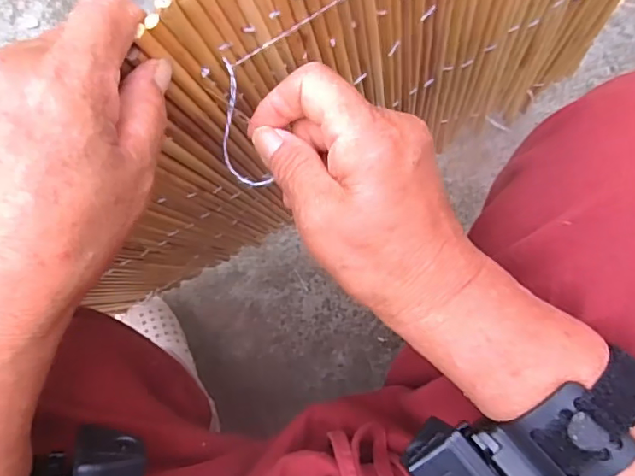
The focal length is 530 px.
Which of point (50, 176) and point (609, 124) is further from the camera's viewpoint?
point (609, 124)

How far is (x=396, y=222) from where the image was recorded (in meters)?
0.223

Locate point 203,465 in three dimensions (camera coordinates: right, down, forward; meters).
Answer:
(-0.070, 0.138, 0.319)

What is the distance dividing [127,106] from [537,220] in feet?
0.658

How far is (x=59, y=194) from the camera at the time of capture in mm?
162

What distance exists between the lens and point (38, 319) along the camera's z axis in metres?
0.168

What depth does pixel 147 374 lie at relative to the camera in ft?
1.079

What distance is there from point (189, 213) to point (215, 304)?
0.897 feet

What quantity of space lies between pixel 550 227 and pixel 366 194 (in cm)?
10.3

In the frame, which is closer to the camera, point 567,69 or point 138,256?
point 138,256

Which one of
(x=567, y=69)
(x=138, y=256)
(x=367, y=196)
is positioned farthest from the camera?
(x=567, y=69)

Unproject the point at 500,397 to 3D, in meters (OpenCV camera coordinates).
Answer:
(0.075, 0.067, 0.232)

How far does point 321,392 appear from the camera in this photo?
25.12 inches

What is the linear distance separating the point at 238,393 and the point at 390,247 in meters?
0.478

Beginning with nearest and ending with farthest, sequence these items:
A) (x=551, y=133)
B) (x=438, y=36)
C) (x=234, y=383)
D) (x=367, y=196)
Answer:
(x=367, y=196) → (x=551, y=133) → (x=438, y=36) → (x=234, y=383)

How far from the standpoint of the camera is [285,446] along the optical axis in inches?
14.47

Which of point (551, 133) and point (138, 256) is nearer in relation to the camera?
point (551, 133)

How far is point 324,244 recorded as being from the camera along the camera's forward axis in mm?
230

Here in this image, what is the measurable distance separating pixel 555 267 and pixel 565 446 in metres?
0.085

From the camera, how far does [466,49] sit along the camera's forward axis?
393 mm

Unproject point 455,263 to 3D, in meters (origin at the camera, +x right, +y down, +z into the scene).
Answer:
(0.059, 0.011, 0.238)

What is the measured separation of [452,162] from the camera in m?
0.661

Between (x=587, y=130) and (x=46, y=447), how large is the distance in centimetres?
27.9
